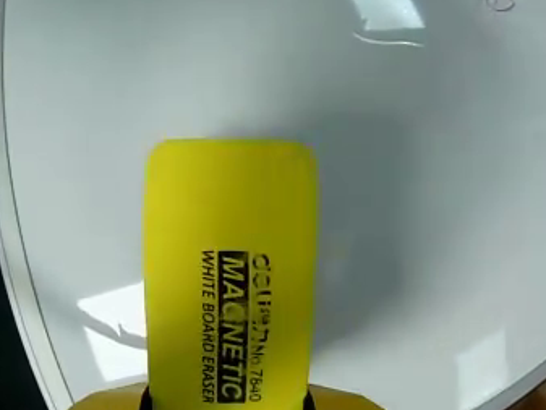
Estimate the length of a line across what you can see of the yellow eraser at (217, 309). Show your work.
Real size ≈ 4.3 cm
Endpoints: (146, 309), (311, 309)
Apparent size = 311 - 146 = 165 px
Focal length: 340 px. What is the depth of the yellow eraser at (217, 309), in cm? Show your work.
Depth = focal length * real size / apparent size = 340 * 4.3 / 165 = 8.9 cm
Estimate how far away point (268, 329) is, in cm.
8.5
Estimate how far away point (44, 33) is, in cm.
14.4
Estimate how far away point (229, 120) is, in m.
0.146
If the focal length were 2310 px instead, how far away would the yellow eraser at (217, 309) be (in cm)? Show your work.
Depth = focal length * real size / apparent size = 2310 * 4.3 / 165 = 60.2 cm
